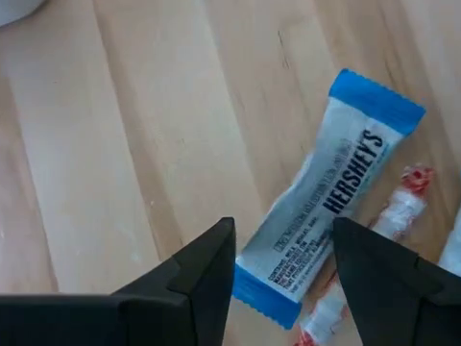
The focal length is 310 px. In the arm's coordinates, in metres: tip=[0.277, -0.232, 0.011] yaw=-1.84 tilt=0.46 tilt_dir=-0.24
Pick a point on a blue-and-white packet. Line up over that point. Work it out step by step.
Blue-and-white packet: pixel (330, 193)
Where the gripper would land: (285, 230)
Error right in the picture ≈ 0.016 m
Error up in the picture ≈ 0.013 m
Picture right, in the arm's axes = (cos(yaw), sin(yaw)) = (cos(-1.84), sin(-1.84)) = (-0.266, -0.964)
Picture up, in the arm's axes = (-sin(yaw), cos(yaw)) = (0.964, -0.266)
Move = error right · picture right + error up · picture up = 0.016 · (-0.266, -0.964) + 0.013 · (0.964, -0.266) = (0.008, -0.019) m
Goal = tip + move = (0.277, -0.232) + (0.008, -0.019) = (0.285, -0.251) m
Distance to move = √(0.008² + (-0.019)²) = 0.021 m
Lined up before moving (within 0.02 m)? 0.021 ≥ 0.02, so no
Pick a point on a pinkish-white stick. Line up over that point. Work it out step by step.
Pinkish-white stick: pixel (397, 215)
Where the gripper would land: (285, 230)
Error right in the picture ≈ 0.040 m
Error up in the picture ≈ 0.005 m
Picture right, in the arm's axes = (cos(yaw), sin(yaw)) = (cos(-1.84), sin(-1.84)) = (-0.266, -0.964)
Picture up, in the arm's axes = (-sin(yaw), cos(yaw)) = (0.964, -0.266)
Move = error right · picture right + error up · picture up = 0.040 · (-0.266, -0.964) + 0.005 · (0.964, -0.266) = (-0.006, -0.040) m
Goal = tip + move = (0.277, -0.232) + (-0.006, -0.040) = (0.271, -0.272) m
Distance to move = √((-0.006)² + (-0.040)²) = 0.040 m
Lined up before moving (within 0.02 m)? 0.040 ≥ 0.02, so no
